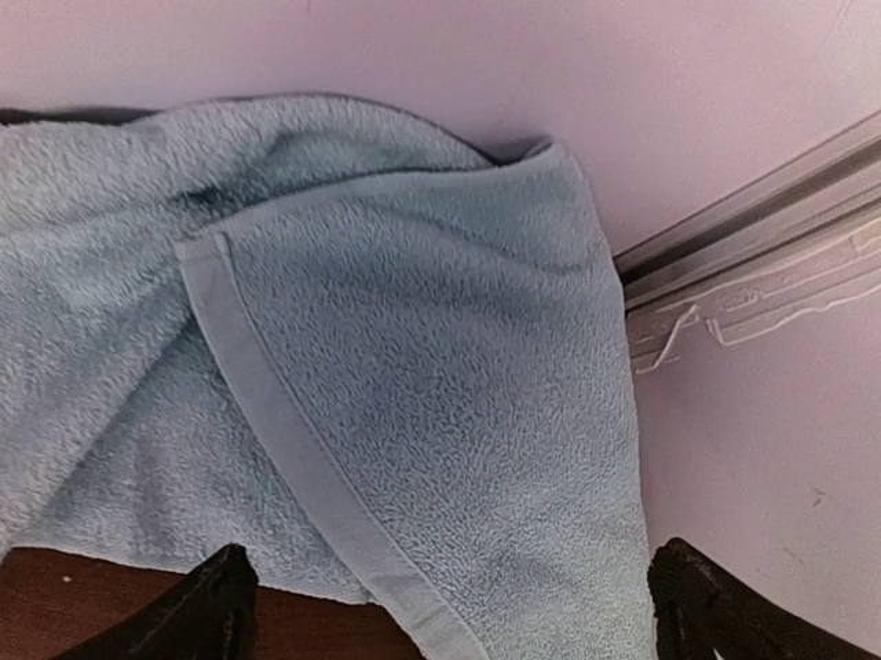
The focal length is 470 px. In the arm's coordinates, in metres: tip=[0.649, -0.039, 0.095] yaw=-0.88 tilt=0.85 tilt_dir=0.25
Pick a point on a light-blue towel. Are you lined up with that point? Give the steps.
Light-blue towel: pixel (313, 336)
Where the gripper would land if lowered vertically: (385, 549)
Error right in the image ~ -0.026 m
Error up in the image ~ 0.066 m
Image right, in the arm's axes = (cos(yaw), sin(yaw)) = (cos(-0.88), sin(-0.88)) = (0.637, -0.771)
Image up, in the arm's axes = (-sin(yaw), cos(yaw)) = (0.771, 0.637)
Move = error right * image right + error up * image up = -0.026 * (0.637, -0.771) + 0.066 * (0.771, 0.637) = (0.034, 0.062) m
New position = tip + move = (0.649, -0.039) + (0.034, 0.062) = (0.683, 0.023) m
Distance to move = sqrt(0.034**2 + 0.062**2) = 0.071 m
Lined up (within 0.02 m)? 0.071 >= 0.02, so no
